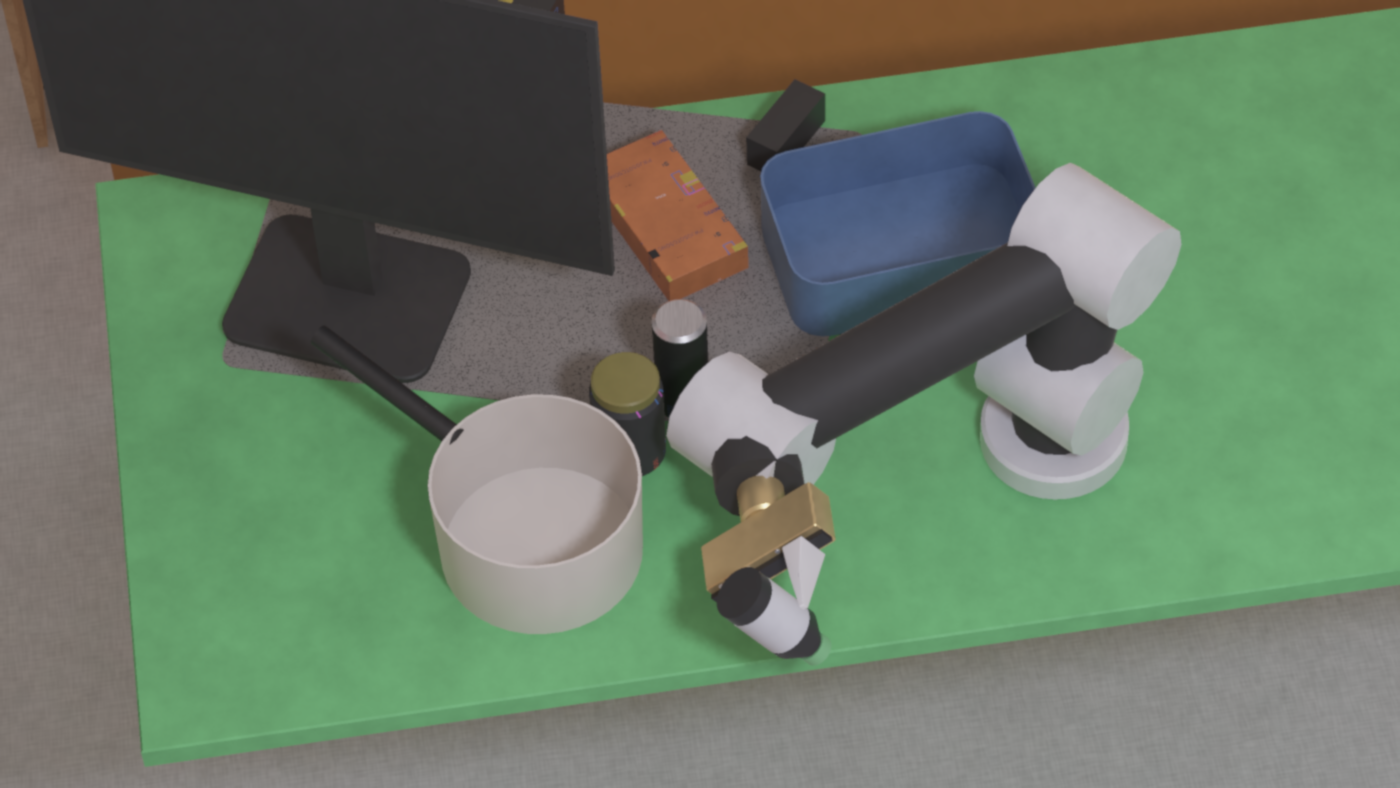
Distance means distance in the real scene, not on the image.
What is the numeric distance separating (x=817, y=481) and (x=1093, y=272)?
15.33 inches

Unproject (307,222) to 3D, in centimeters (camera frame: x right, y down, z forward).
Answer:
(-40.0, -17.5, 398.4)

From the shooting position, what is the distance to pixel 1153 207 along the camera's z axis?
3982 millimetres

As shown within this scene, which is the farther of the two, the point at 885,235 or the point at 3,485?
the point at 3,485

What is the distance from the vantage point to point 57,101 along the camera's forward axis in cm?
380.8

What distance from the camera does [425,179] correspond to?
3729 mm

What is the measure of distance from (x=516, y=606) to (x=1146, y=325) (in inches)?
28.05

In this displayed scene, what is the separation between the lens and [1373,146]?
4.023m

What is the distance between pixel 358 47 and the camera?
11.810ft

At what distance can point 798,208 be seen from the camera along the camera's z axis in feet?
13.082

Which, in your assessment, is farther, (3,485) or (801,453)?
(3,485)

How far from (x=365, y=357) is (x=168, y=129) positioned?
303 mm

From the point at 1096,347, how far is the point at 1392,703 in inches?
41.44

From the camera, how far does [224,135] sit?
148.41 inches

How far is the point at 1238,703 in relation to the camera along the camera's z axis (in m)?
4.525

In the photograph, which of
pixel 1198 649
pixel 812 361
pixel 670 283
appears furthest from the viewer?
pixel 1198 649

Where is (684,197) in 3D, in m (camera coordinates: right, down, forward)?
(-0.016, -0.199, 3.956)

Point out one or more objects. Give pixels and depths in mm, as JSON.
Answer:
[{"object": "pot", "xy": [525, 502], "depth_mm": 3777}, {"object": "box", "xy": [671, 218], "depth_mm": 3940}]
